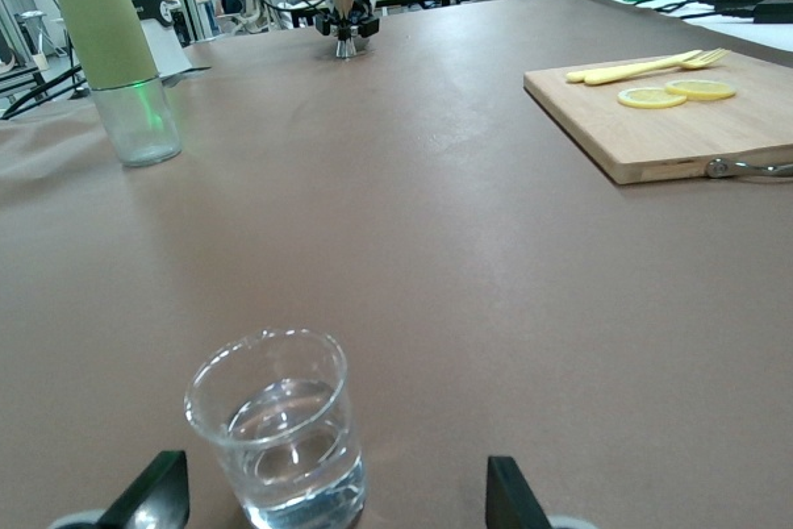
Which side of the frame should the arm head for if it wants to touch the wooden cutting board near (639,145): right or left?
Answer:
right
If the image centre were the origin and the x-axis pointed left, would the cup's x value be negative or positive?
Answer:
positive
